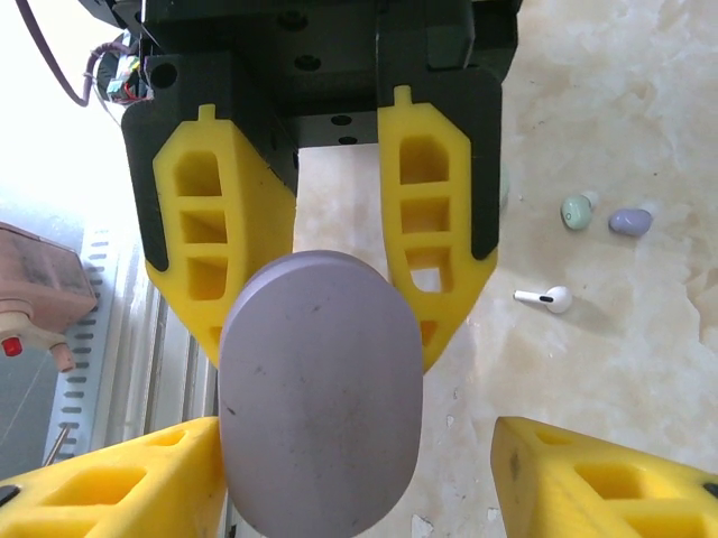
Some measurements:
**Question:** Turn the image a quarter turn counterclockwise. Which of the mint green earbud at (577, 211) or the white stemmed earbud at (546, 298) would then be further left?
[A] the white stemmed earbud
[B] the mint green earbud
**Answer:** B

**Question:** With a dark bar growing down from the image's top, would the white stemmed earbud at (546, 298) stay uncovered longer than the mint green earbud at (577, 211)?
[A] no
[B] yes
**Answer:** B

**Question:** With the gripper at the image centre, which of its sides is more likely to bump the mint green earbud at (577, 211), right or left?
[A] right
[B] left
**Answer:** A

